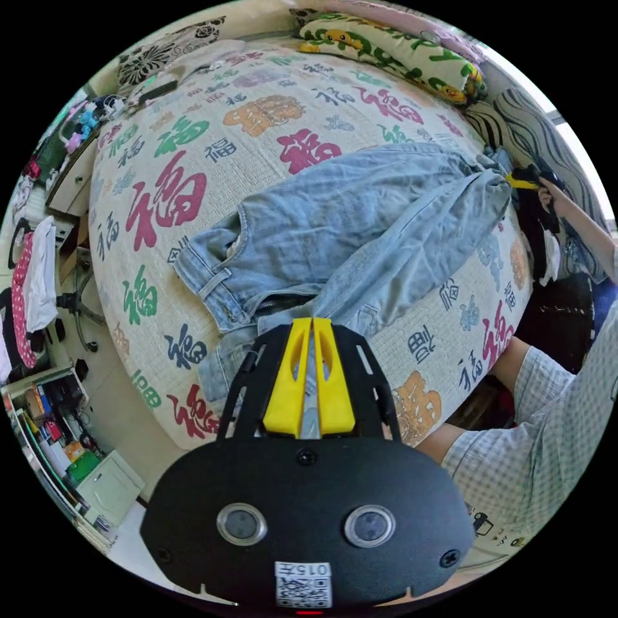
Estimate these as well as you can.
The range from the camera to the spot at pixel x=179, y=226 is 29.4 cm.
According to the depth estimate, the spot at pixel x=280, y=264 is 29.7 cm from the camera.
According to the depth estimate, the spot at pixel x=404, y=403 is 37.5 cm from the camera.
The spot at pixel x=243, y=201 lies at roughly 27.6 cm from the camera.
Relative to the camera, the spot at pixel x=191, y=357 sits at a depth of 31.2 cm.
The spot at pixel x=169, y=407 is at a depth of 30.7 cm.
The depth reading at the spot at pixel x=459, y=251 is 34.7 cm.
